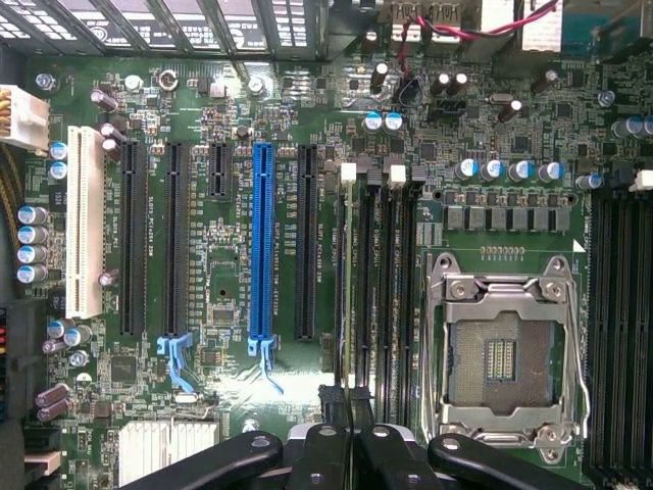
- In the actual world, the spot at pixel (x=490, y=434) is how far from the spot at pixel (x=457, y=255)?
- about 8.8 centimeters
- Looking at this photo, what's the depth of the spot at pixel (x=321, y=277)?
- about 19.4 centimeters
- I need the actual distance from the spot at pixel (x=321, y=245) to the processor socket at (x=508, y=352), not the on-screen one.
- about 10.4 centimeters
